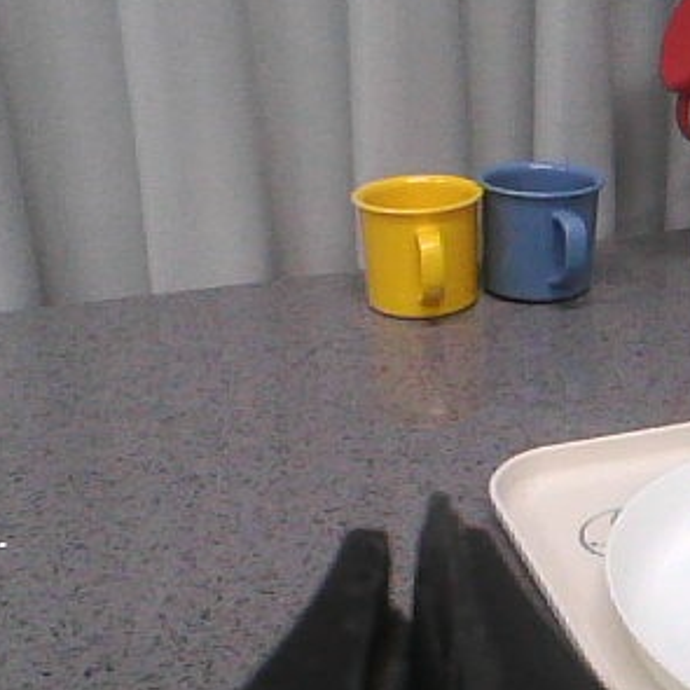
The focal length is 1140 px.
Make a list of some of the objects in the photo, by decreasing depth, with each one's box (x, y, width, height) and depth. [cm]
blue mug: [482, 161, 121, 141], 66.2 cm
yellow mug: [353, 175, 129, 143], 64.3 cm

